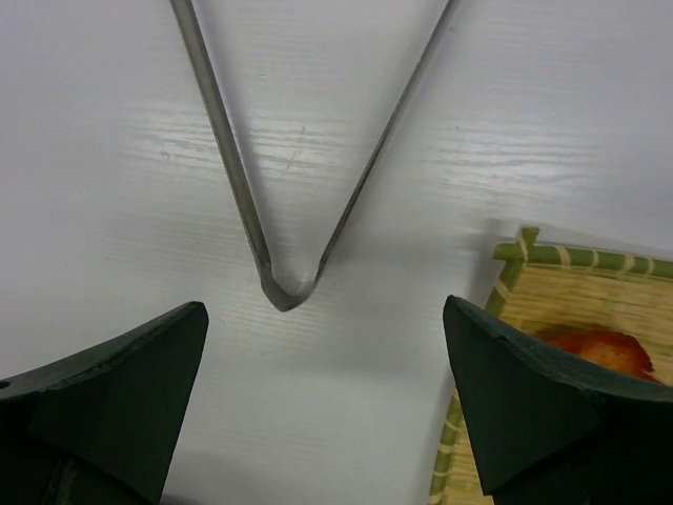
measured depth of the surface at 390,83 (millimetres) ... 204
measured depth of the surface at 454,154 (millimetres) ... 207
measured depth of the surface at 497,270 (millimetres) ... 216
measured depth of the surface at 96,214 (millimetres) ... 234
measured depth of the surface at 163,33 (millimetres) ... 210
